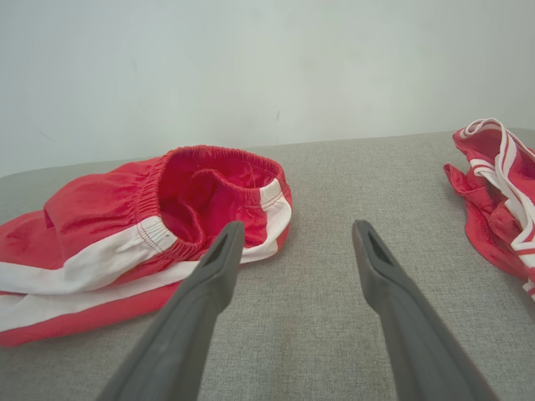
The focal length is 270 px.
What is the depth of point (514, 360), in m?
0.15
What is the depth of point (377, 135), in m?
0.55
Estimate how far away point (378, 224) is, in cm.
23.9
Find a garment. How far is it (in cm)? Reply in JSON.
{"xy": [81, 266], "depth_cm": 16.9}
